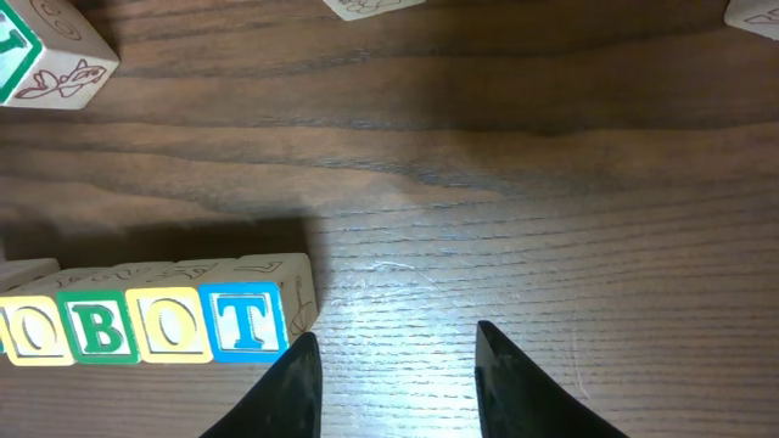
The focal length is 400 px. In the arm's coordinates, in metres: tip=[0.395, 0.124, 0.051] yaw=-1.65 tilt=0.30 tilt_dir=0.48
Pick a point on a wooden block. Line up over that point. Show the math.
Wooden block: pixel (57, 59)
Going straight down, the gripper lands at: (411, 280)
Gap right in the picture ≈ -0.116 m
Gap up in the picture ≈ 0.079 m
Picture right, in the arm's axes = (cos(yaw), sin(yaw)) = (cos(-1.65), sin(-1.65)) = (-0.079, -0.997)
Picture up, in the arm's axes = (-sin(yaw), cos(yaw)) = (0.997, -0.079)
Move = gap right × picture right + gap up × picture up = -0.116 × (-0.079, -0.997) + 0.079 × (0.997, -0.079) = (0.088, 0.109) m
Goal = tip + move = (0.395, 0.124) + (0.088, 0.109) = (0.483, 0.233) m
Distance to move = √(0.088² + 0.109²) = 0.140 m
Already lined up (within 0.02 m)? 0.140 ≥ 0.02, so no
